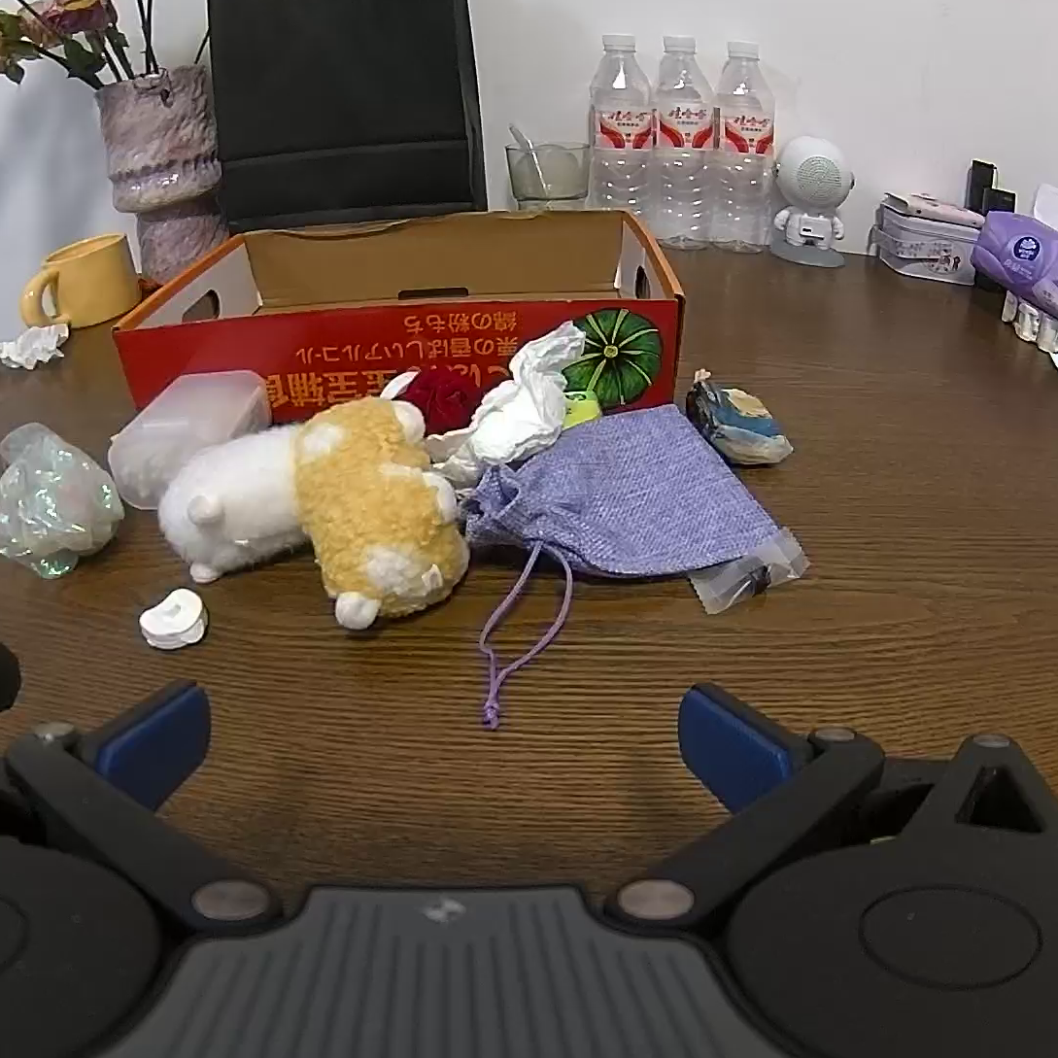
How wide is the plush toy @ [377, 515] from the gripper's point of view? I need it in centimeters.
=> roughly 5.6cm
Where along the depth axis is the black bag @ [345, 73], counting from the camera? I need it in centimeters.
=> roughly 58.2cm
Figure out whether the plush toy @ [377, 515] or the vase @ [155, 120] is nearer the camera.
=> the plush toy
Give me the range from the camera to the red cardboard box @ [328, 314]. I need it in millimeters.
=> roughly 377mm
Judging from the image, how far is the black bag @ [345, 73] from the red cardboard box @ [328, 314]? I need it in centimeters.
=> roughly 36.9cm
